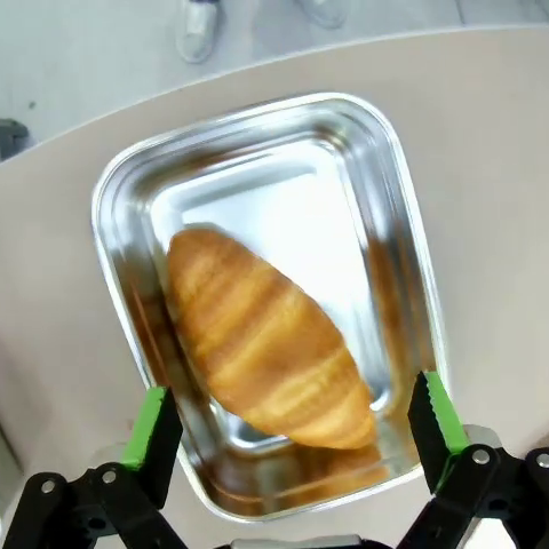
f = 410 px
Q: Would the bread make it through a 1 inch-wide passage? (yes/no)
A: No.
